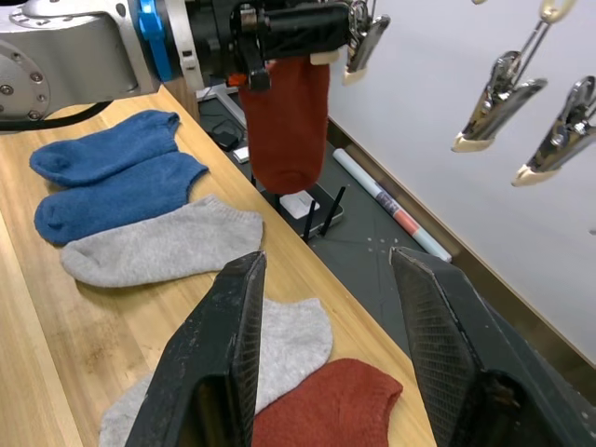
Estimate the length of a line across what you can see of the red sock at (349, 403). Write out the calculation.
Real size ≈ 9.8 cm
Edge pixels: (274, 403), (394, 403)
Apparent size = 394 - 274 = 120 px
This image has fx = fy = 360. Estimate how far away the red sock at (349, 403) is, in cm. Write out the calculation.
Depth = focal length · real size / apparent size = 360 · 9.8 / 120 = 29.4 cm
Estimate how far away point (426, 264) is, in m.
0.083
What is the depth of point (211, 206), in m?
0.400
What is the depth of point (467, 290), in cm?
7.2
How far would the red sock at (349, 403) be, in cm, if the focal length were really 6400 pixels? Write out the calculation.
Depth = focal length · real size / apparent size = 6400 · 9.8 / 120 = 522.7 cm
